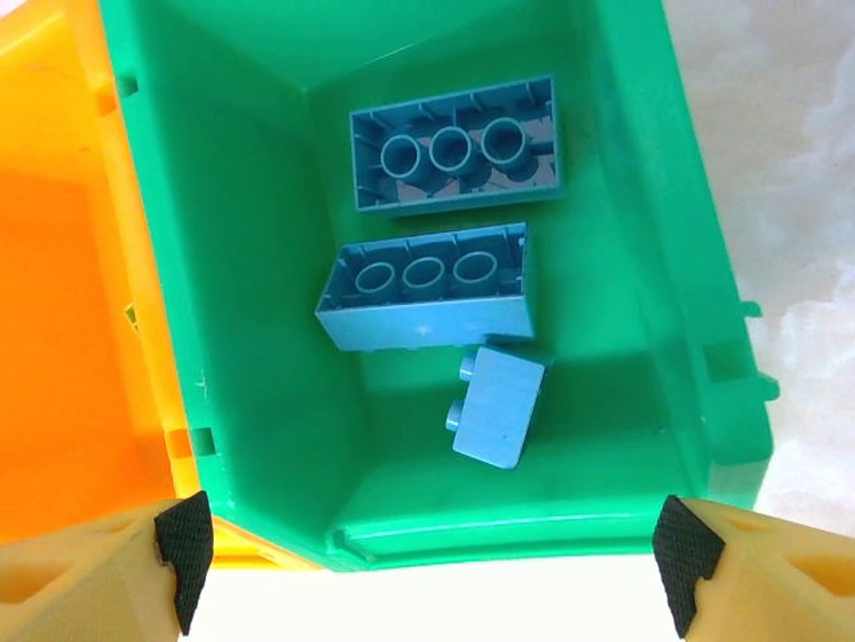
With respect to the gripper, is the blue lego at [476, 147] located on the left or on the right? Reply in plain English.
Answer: In this image, the blue lego at [476, 147] sits on the gripper's right.
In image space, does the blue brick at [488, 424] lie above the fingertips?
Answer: Yes.
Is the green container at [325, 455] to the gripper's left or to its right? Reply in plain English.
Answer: Horizontally, the green container at [325, 455] is offset from the gripper to the left.
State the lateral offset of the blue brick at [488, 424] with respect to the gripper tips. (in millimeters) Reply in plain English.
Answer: Taken left-right from the claw, the blue brick at [488, 424] is located 17 millimeters right.
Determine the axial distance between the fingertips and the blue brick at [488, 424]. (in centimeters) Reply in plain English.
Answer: Depth-wise, along the approach, the blue brick at [488, 424] lies in front of the fingers by 5.3 centimeters.
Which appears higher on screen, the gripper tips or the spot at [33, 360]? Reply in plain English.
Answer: In the frame, the spot at [33, 360] appears higher than the gripper tips.
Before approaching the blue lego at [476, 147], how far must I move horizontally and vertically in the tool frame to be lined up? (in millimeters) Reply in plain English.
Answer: The in-plane displacement from the gripper axis to the blue lego at [476, 147] amounts to 15 millimeters right and 52 millimeters up.
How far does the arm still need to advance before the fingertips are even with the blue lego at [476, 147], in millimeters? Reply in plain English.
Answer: The approach-axis offset between the TCP and the blue lego at [476, 147] is 100 millimeters.
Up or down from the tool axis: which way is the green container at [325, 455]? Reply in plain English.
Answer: In the gripper's frame, the vertical direction toward the green container at [325, 455] is down.
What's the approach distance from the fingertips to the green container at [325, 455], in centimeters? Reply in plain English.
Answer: The along-axis distance from the fingertips to the green container at [325, 455] works out to 5.9 centimeters.
